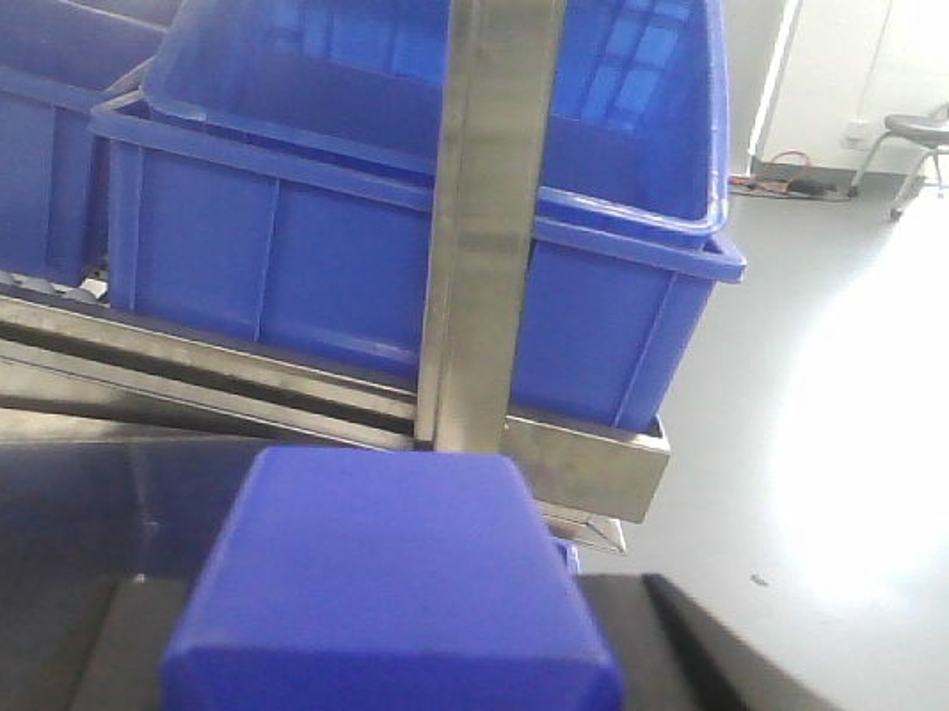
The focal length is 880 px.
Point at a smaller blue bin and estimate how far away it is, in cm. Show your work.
Location: (393, 676)
Endpoints: (167, 650), (608, 650)
Size in pixels = 608 - 167 = 441 px
Physical size ≈ 3.7 cm
Distance from the camera = focal length · physical size / size in pixels = 880 · 3.7 / 441 = 7.4 cm
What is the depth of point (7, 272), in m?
0.744
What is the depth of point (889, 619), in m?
1.647
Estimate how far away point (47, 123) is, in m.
0.685
